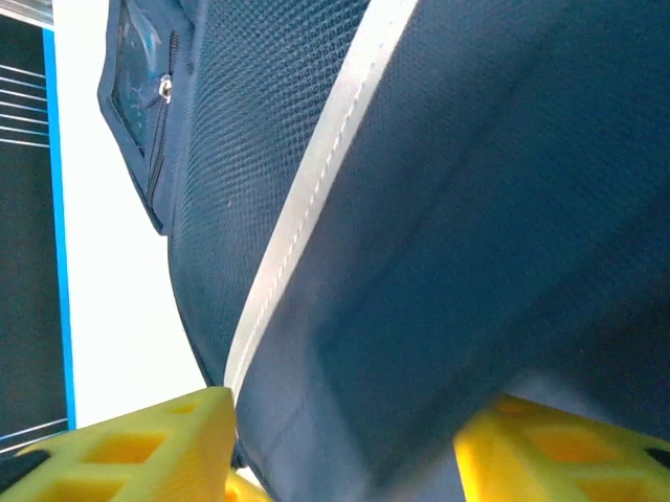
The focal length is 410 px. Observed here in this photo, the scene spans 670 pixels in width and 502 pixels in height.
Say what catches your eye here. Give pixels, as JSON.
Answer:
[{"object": "large navy-blue fabric backpack", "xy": [471, 189]}]

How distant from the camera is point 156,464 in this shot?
0.06 meters

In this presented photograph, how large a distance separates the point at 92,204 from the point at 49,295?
222 millimetres

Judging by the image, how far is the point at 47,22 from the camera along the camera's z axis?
625 millimetres

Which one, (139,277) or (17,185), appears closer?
(139,277)

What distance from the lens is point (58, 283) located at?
0.64m

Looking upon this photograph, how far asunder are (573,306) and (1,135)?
0.77 m

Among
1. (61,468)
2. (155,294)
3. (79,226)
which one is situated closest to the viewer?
(61,468)

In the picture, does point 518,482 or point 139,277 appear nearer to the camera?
point 518,482

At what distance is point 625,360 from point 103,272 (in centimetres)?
53.8

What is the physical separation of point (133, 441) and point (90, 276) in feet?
1.74

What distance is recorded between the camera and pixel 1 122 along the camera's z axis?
0.59 metres

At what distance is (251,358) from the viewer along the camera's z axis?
12.8 cm

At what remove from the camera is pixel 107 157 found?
0.47 meters

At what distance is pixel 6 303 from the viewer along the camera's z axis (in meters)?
0.59

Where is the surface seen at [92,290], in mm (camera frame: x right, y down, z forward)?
(-311, 45, 518)

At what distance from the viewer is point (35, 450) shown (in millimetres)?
64

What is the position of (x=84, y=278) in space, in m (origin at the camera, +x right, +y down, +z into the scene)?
(-0.332, 0.031, 0.535)
